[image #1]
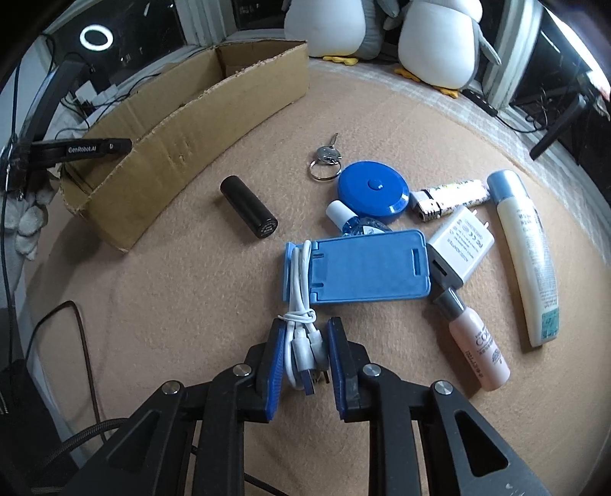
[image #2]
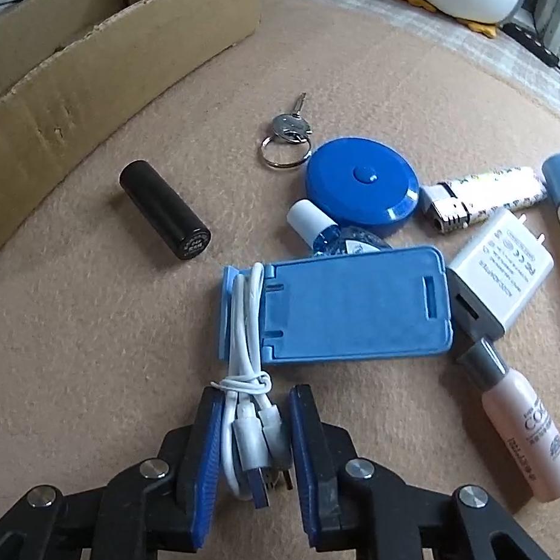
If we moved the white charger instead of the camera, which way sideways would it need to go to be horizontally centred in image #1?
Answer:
left
